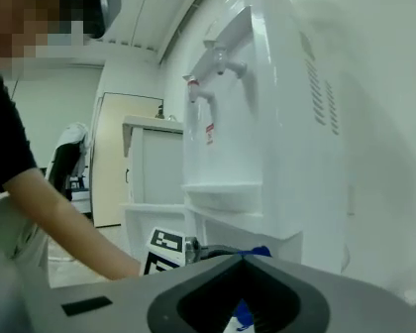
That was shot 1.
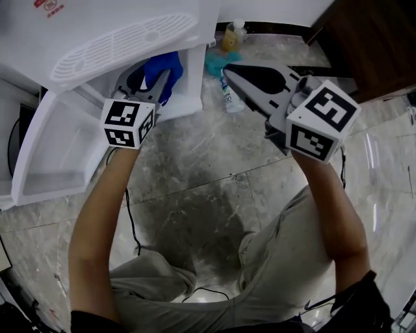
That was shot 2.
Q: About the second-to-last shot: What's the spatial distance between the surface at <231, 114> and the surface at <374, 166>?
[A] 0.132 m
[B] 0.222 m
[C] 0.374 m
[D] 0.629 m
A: C
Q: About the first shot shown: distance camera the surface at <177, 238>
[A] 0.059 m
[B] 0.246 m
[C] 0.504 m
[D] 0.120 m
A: B
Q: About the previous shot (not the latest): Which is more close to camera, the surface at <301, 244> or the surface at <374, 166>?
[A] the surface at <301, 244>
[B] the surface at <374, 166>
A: A
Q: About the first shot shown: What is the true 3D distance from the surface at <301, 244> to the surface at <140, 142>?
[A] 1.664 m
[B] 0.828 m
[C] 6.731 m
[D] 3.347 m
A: B
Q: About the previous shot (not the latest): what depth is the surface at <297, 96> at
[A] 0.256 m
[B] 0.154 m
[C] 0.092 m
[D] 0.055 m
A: B
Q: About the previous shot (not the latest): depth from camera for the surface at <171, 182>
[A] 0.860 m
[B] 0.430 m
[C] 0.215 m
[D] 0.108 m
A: A
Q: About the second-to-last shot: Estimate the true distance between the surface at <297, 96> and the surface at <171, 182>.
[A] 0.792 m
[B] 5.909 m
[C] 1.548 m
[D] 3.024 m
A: A
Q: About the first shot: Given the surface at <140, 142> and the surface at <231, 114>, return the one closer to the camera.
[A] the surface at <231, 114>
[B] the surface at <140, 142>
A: A
